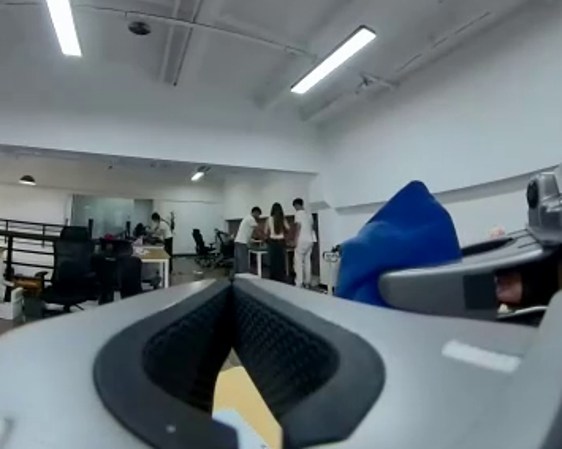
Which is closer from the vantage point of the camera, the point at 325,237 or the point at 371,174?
the point at 371,174

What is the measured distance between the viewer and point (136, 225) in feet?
16.08

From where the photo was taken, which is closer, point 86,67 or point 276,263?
point 86,67

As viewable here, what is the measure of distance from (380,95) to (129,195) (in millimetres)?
5416

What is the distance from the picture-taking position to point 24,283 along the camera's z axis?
207.8cm

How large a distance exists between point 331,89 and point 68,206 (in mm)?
6011

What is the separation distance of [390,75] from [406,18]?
0.90 m

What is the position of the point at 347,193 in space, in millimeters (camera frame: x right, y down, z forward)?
(1120, -490, 4032)

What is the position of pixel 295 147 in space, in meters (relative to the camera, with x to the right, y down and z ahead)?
(0.278, -1.332, 4.082)

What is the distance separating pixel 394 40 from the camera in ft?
7.75

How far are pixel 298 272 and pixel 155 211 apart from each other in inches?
135.72

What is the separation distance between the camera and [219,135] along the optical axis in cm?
331.9

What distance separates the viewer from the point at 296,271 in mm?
4650

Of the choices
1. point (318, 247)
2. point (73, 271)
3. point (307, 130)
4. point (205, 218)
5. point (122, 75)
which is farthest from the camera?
point (205, 218)

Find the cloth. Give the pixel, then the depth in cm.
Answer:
(399, 236), 17.6 cm

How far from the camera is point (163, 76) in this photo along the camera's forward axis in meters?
2.68

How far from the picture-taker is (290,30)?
2280 mm

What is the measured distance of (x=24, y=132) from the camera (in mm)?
1815
